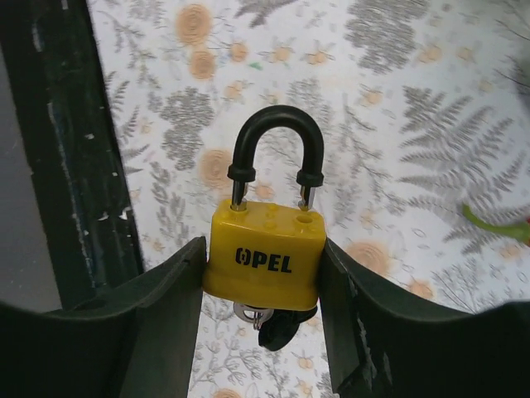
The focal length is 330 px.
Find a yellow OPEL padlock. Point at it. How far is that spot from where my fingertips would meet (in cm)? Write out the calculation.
Where the fingertips would meet: at (262, 244), depth ~ 14.9 cm
Yellow OPEL padlock: at (266, 245), depth ~ 12.0 cm
Ahead = object depth - fingertip depth = 12.0 - 14.9 = -2.9 cm
Right of the fingertips ~ 0.2 cm
Down from the fingertips ~ -0.4 cm
Straight-line distance = sqrt(ahead**2 + right**2 + down**2) = sqrt((-2.9)**2 + 0.2**2 + (-0.4)**2) = 2.9 cm
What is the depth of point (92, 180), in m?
0.375
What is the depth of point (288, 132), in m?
0.312
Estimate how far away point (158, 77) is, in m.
0.340
